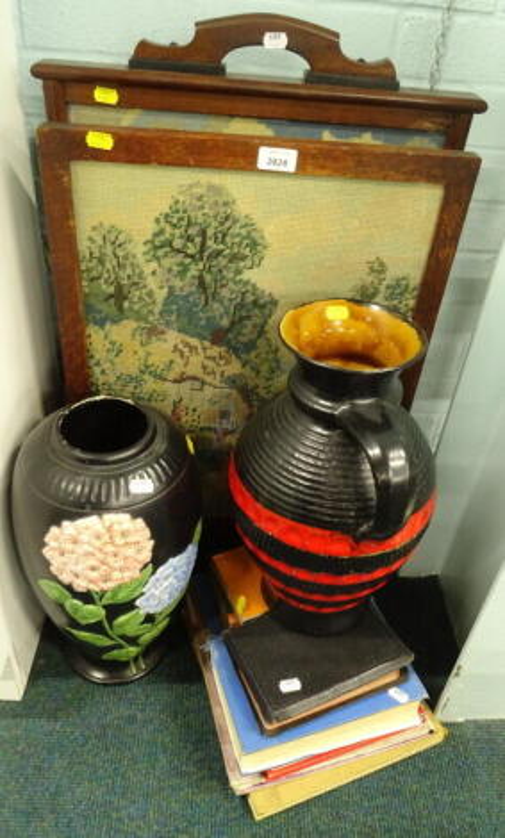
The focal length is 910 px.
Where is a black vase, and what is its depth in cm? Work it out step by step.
Pixel: (334, 468)
Edges: (313, 632), (359, 303)
Apparent span = sqrt((359 - 313)^2 + (632 - 303)^2) = 332 px
True span: about 37.2 cm
Distance = focal length * true span / apparent span = 910 * 37.2 / 332 = 102.0 cm
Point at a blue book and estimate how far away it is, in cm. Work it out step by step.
Pixel: (314, 728)
Edges: (225, 717), (420, 719)
Apparent span = sqrt((420 - 225)^2 + (719 - 717)^2) = 195 px
True span: about 24.2 cm
Distance = focal length * true span / apparent span = 910 * 24.2 / 195 = 112.9 cm
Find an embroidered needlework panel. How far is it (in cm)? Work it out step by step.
Pixel: (250, 127)
Edges: (68, 113), (443, 141)
Apparent span = sqrt((443 - 68)^2 + (141 - 113)^2) = 376 px
True span: about 42.9 cm
Distance = focal length * true span / apparent span = 910 * 42.9 / 376 = 103.8 cm
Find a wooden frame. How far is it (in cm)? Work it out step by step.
Pixel: (257, 97)
Edges: (33, 68), (482, 100)
Apparent span = sqrt((482 - 33)^2 + (100 - 68)^2) = 450 px
True span: about 50.3 cm
Distance = focal length * true span / apparent span = 910 * 50.3 / 450 = 101.7 cm
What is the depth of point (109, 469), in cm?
104.3
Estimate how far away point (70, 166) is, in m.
1.03
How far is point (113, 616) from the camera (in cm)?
111.9
